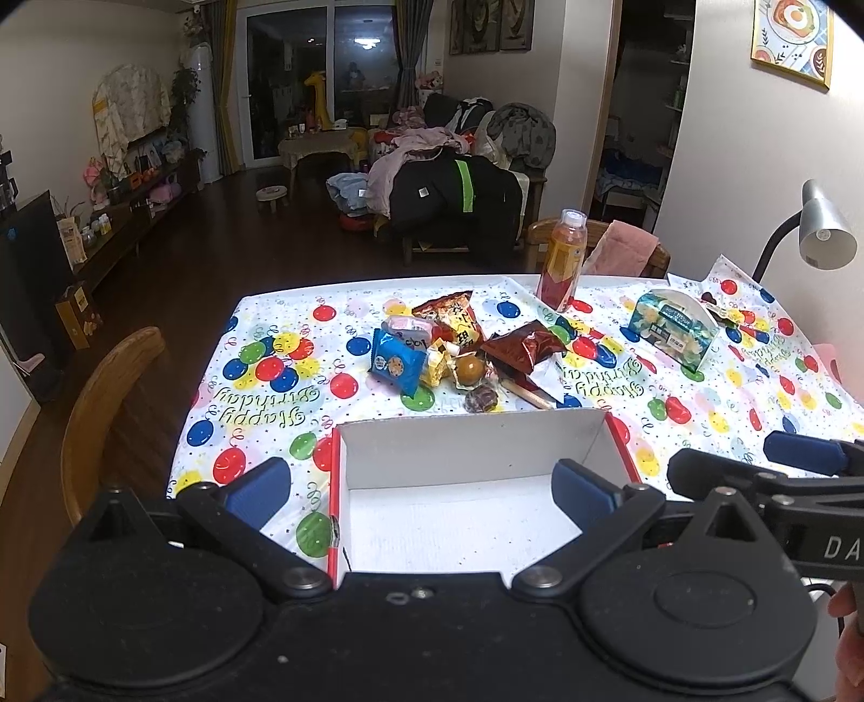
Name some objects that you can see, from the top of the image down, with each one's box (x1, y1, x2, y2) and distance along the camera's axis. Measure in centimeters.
pink cloth: [393, 106, 426, 129]; 387.2 cm
pink cloth: [366, 127, 469, 218]; 199.3 cm
plastic drink bottle: [537, 209, 588, 312]; 62.9 cm
wooden chair: [524, 219, 670, 279]; 102.1 cm
pink cloth: [582, 220, 659, 276]; 101.8 cm
green tissue pack: [628, 289, 719, 372]; 59.5 cm
dark red snack bag: [412, 291, 485, 354]; 59.1 cm
dark red snack bag: [482, 321, 566, 375]; 52.1 cm
wooden chair: [60, 327, 188, 525]; 55.1 cm
blue snack packet: [370, 328, 426, 397]; 52.9 cm
brown round candy: [454, 354, 486, 387]; 54.9 cm
white cardboard box: [328, 408, 639, 585]; 42.9 cm

